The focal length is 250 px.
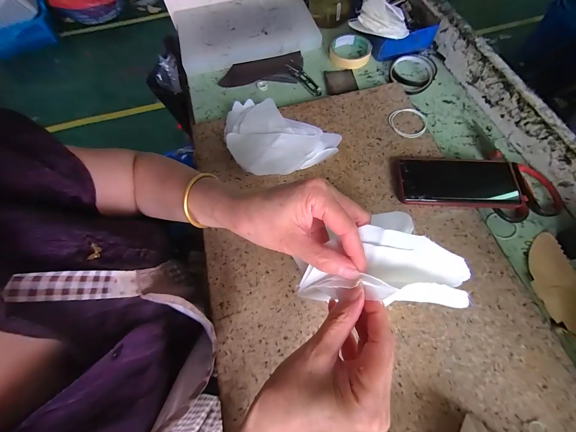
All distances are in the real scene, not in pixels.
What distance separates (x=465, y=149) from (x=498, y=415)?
37.5cm

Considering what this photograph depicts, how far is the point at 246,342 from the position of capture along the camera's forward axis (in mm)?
294

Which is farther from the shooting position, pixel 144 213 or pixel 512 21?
pixel 512 21

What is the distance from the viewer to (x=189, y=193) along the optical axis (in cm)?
24.4

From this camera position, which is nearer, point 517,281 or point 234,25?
point 517,281

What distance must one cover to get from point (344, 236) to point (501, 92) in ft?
1.508

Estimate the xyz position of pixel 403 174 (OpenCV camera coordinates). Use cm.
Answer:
(17.4, -6.2, 36.8)

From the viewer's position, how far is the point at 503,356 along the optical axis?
10.89 inches

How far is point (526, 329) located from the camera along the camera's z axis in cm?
28.6

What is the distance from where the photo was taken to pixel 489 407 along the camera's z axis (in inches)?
10.18

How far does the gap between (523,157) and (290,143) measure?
39.1cm

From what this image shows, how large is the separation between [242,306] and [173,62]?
2.056 ft

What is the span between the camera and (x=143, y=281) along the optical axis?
239mm

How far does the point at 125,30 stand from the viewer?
6.504ft

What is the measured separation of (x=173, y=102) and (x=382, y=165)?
1.587 feet

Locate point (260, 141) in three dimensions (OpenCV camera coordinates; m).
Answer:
(-0.043, -0.117, 0.387)

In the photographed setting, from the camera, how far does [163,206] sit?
0.913ft

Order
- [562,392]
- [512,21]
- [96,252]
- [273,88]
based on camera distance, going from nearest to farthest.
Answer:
[96,252], [562,392], [273,88], [512,21]

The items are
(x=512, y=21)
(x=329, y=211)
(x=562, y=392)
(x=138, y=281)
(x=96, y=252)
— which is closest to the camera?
(x=329, y=211)

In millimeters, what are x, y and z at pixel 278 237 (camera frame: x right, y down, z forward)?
(-7, 17, 189)

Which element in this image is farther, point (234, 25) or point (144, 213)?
point (234, 25)

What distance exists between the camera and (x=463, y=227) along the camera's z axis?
340mm

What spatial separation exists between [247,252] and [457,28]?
1.881 ft
